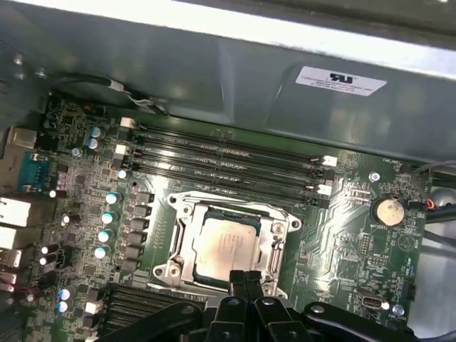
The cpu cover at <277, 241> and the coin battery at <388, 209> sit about 8 cm from each other.
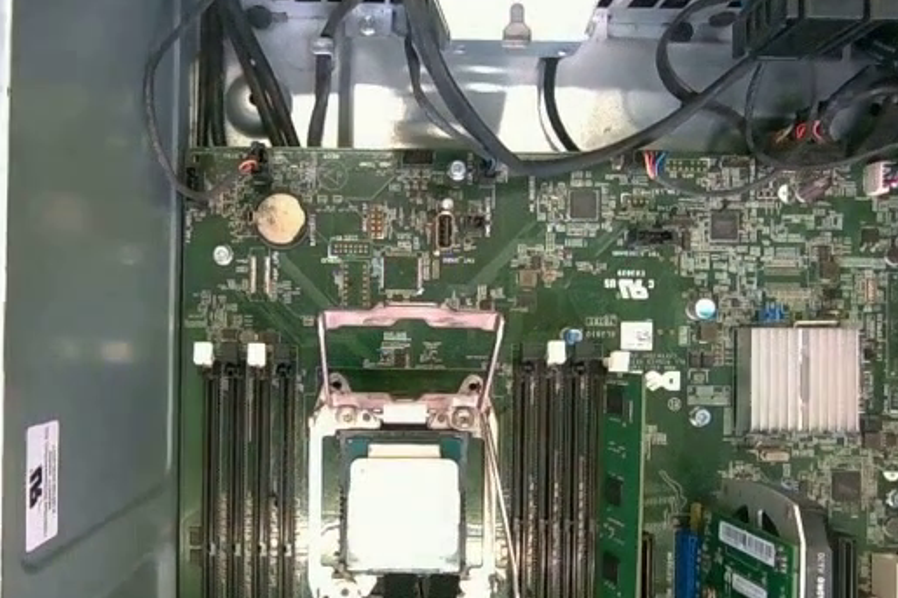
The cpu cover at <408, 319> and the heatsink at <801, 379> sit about 16 cm from each other.
